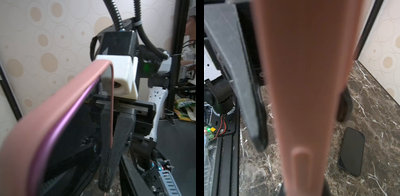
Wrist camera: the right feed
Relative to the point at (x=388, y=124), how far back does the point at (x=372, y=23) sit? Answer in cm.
~20 centimetres

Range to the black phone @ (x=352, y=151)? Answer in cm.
~47 centimetres

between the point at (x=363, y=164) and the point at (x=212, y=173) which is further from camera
The point at (x=363, y=164)

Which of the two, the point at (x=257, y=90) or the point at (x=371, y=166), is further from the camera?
The point at (x=371, y=166)

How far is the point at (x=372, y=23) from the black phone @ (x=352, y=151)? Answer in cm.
~69 centimetres

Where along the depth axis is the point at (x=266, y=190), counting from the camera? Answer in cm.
~37 centimetres

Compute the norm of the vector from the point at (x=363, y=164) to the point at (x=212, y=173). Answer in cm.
~44 centimetres

